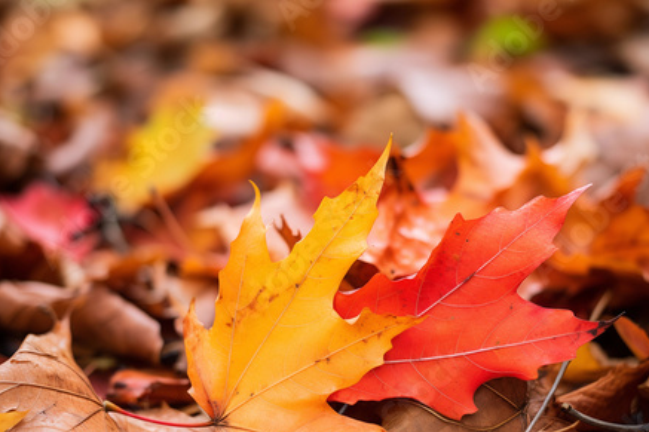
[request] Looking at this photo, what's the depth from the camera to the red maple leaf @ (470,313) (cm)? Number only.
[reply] 24.9
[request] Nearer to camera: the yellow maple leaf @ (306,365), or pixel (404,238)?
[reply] yellow maple leaf @ (306,365)
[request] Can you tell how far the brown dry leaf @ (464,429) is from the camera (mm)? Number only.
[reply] 250
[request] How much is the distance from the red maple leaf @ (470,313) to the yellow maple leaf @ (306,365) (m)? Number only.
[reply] 0.052
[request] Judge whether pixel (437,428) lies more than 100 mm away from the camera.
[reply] yes
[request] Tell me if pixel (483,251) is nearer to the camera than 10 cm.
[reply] no
